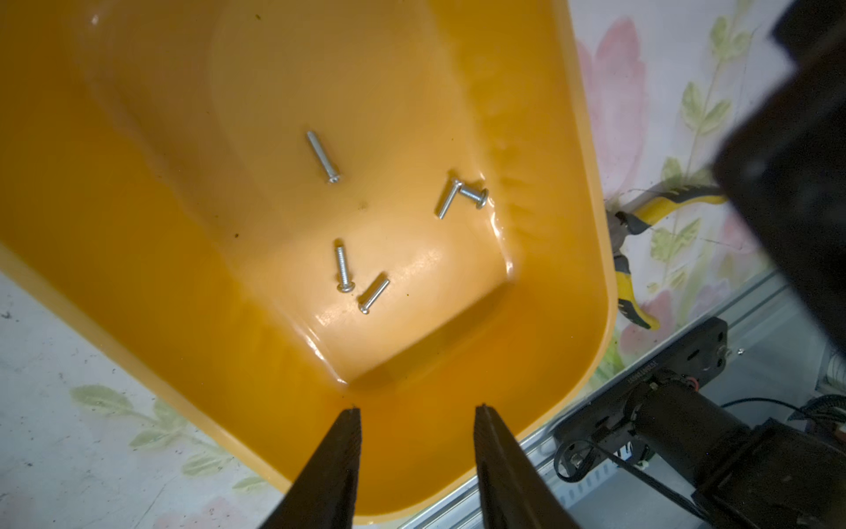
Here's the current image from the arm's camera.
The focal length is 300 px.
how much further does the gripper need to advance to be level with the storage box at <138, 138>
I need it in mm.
~63 millimetres
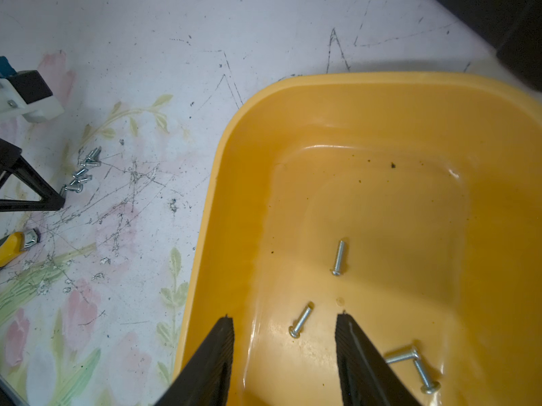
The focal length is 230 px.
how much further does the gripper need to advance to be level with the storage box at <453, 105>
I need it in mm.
~54 millimetres
